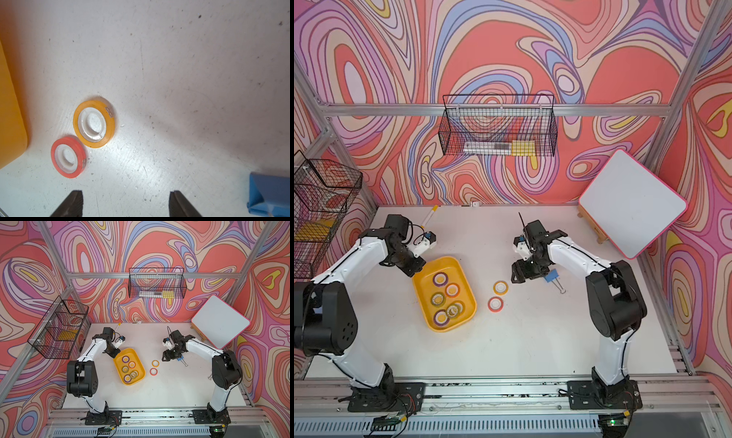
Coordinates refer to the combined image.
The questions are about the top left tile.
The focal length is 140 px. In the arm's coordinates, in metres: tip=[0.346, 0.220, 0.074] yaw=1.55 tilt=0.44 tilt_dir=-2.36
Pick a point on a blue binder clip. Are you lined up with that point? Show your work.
Blue binder clip: pixel (286, 195)
Where the gripper would land: (148, 159)
Gap right in the image ≈ 0.108 m
Gap up in the image ≈ -0.003 m
Image right, in the arm's axes = (cos(yaw), sin(yaw)) = (cos(1.55), sin(1.55)) = (0.021, 1.000)
Image up, in the arm's axes = (-sin(yaw), cos(yaw)) = (-1.000, 0.021)
Move = gap right × image right + gap up × image up = 0.108 × (0.021, 1.000) + (-0.003) × (-1.000, 0.021) = (0.005, 0.108) m
Goal = tip + move = (0.346, 0.220) + (0.005, 0.108) = (0.351, 0.328) m
Distance to move = √(0.005² + 0.108²) = 0.108 m
Lined up (within 0.02 m)? 0.108 ≥ 0.02, so no
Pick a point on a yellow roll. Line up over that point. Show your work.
Yellow roll: pixel (96, 143)
Where the gripper would land: (148, 159)
Gap right in the image ≈ -0.062 m
Gap up in the image ≈ 0.014 m
Image right, in the arm's axes = (cos(yaw), sin(yaw)) = (cos(1.55), sin(1.55)) = (0.021, 1.000)
Image up, in the arm's axes = (-sin(yaw), cos(yaw)) = (-1.000, 0.021)
Move = gap right × image right + gap up × image up = -0.062 × (0.021, 1.000) + 0.014 × (-1.000, 0.021) = (-0.015, -0.062) m
Goal = tip + move = (0.346, 0.220) + (-0.015, -0.062) = (0.331, 0.158) m
Distance to move = √((-0.015)² + (-0.062)²) = 0.064 m
Already lined up (within 0.02 m)? 0.064 ≥ 0.02, so no
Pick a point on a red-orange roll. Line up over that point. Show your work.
Red-orange roll: pixel (69, 173)
Where the gripper would land: (148, 159)
Gap right in the image ≈ -0.109 m
Gap up in the image ≈ -0.033 m
Image right, in the arm's axes = (cos(yaw), sin(yaw)) = (cos(1.55), sin(1.55)) = (0.021, 1.000)
Image up, in the arm's axes = (-sin(yaw), cos(yaw)) = (-1.000, 0.021)
Move = gap right × image right + gap up × image up = -0.109 × (0.021, 1.000) + (-0.033) × (-1.000, 0.021) = (0.031, -0.110) m
Goal = tip + move = (0.346, 0.220) + (0.031, -0.110) = (0.377, 0.110) m
Distance to move = √(0.031² + (-0.110)²) = 0.114 m
Already lined up (within 0.02 m)? 0.114 ≥ 0.02, so no
